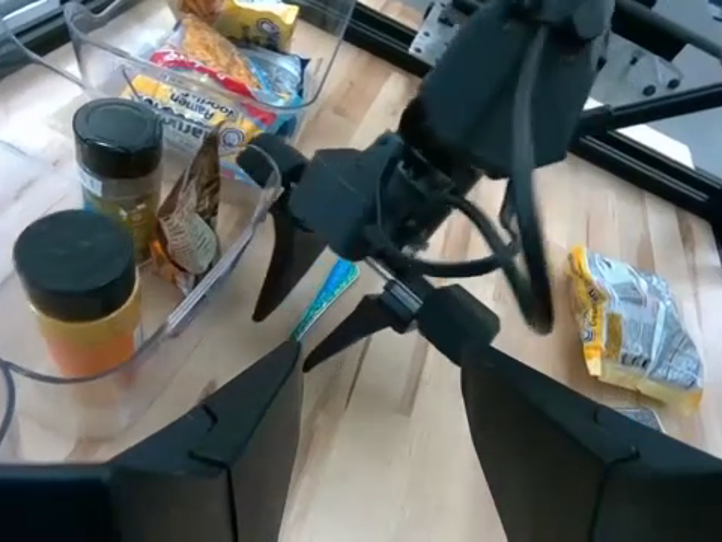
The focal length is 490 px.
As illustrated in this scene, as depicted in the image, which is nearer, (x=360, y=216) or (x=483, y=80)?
(x=483, y=80)

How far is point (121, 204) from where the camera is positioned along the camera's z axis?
0.879 ft

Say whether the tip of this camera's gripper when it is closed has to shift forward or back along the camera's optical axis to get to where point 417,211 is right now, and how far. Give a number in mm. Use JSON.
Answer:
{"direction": "forward", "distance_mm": 148}

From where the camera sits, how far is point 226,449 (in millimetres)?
60

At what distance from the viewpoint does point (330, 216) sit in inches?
9.33

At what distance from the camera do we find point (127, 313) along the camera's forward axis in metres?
0.223

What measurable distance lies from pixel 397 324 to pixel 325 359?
5.7 centimetres

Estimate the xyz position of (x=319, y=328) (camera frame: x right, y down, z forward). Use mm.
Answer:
(-30, 41, 348)

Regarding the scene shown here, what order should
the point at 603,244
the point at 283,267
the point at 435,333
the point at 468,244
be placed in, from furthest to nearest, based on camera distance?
the point at 603,244, the point at 468,244, the point at 283,267, the point at 435,333

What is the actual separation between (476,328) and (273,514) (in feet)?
0.655

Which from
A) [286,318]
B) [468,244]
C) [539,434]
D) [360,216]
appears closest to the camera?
[539,434]

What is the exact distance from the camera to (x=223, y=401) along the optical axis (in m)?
0.074

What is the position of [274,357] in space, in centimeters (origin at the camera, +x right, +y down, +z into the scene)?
(-1.7, 1.7, 9.5)

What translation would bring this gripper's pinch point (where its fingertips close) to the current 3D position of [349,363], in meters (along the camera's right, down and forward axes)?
(-0.014, 0.044, 0.229)

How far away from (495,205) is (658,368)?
8.20 inches

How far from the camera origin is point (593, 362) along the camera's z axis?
0.385m

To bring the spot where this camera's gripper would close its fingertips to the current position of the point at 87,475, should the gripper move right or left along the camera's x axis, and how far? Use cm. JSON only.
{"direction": "left", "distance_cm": 2.5}

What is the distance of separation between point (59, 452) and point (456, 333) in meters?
0.220

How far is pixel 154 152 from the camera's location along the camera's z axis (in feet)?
0.847

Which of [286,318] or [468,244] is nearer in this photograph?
[286,318]

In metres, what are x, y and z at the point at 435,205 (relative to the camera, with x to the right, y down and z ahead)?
(0.040, -0.036, 0.267)

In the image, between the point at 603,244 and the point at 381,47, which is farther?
the point at 381,47

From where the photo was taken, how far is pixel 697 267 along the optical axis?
0.562m

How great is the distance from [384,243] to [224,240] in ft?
0.584

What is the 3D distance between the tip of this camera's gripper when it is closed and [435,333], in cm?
15.8

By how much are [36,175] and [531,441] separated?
38.7 centimetres

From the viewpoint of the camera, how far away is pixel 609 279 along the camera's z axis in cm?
42.0
